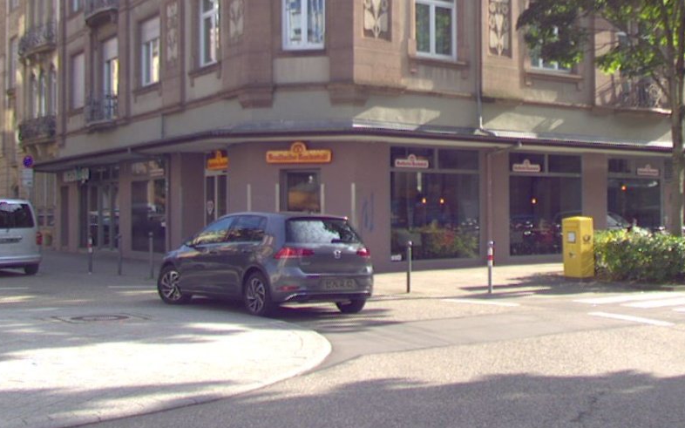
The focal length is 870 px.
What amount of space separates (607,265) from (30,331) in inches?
476

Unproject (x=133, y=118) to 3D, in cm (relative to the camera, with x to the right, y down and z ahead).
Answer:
(-646, -290, 2706)

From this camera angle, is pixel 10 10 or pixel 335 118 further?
pixel 10 10

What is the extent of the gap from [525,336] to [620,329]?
149cm

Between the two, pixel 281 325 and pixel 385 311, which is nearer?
pixel 281 325

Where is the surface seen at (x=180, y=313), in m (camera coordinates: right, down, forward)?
(-2.38, 1.43, 13.01)

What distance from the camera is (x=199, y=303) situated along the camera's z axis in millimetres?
13637

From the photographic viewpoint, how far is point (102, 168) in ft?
95.5

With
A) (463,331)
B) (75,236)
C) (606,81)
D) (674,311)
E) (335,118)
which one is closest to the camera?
(463,331)

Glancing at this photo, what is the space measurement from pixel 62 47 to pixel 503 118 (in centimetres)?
1852

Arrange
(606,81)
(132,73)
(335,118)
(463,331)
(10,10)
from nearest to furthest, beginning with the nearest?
(463,331) → (335,118) → (606,81) → (132,73) → (10,10)

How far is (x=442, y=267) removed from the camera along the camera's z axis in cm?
2118

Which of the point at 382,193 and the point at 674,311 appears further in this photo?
the point at 382,193

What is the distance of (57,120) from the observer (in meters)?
33.4

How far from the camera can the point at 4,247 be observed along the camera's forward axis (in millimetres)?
20058

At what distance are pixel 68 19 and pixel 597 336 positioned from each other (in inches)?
1084

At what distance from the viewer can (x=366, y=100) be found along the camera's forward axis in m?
20.0

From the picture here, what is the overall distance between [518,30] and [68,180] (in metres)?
17.8

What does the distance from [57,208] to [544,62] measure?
20.3 m

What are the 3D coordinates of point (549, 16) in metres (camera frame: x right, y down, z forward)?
(4.31, -4.00, 17.87)

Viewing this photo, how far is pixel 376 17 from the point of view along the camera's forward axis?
20235mm

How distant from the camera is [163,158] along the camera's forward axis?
79.0 feet

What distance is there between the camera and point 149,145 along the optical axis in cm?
2576
